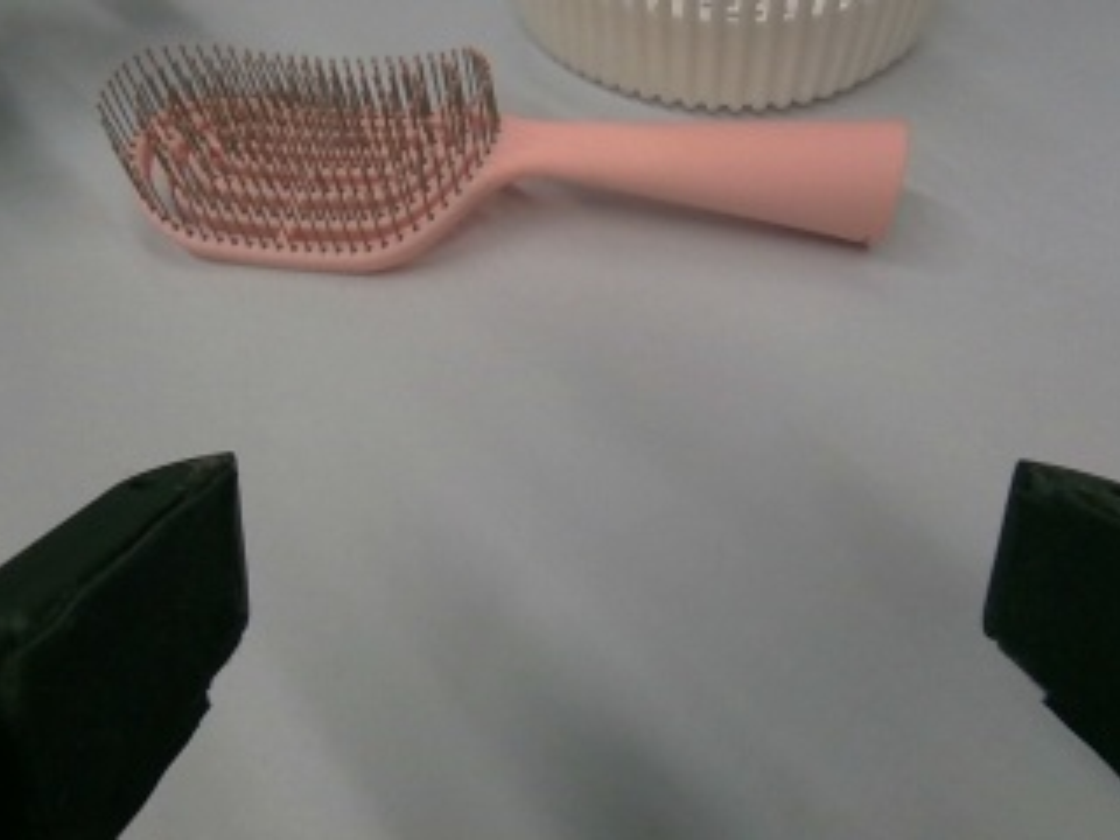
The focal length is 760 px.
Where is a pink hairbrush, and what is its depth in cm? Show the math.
Pixel: (309, 166)
Edges: (120, 157), (903, 167)
Apparent size = sqrt((903 - 120)^2 + (167 - 157)^2) = 783 px
Physical size ≈ 22.2 cm
Distance from the camera = focal length * physical size / apparent size = 760 * 22.2 / 783 = 21.5 cm
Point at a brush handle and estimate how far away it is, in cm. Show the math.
Pixel: (803, 176)
Edges: (501, 175), (900, 182)
Apparent size = sqrt((900 - 501)^2 + (182 - 175)^2) = 399 px
Physical size ≈ 10.1 cm
Distance from the camera = focal length * physical size / apparent size = 760 * 10.1 / 399 = 19.2 cm
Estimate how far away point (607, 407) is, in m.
0.182
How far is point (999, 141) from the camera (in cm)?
21.9
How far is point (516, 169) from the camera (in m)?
0.206
